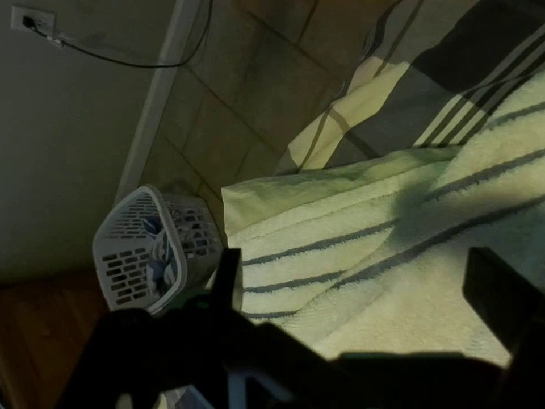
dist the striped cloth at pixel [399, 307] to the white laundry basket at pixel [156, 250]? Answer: ~1.45 metres
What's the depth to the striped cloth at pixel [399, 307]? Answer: ~0.26 metres
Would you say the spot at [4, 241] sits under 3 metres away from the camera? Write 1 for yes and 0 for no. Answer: 1
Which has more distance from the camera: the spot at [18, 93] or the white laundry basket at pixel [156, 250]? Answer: the white laundry basket at pixel [156, 250]
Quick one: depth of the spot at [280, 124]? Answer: ~1.32 metres
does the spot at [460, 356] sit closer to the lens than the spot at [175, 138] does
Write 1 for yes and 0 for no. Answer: 1
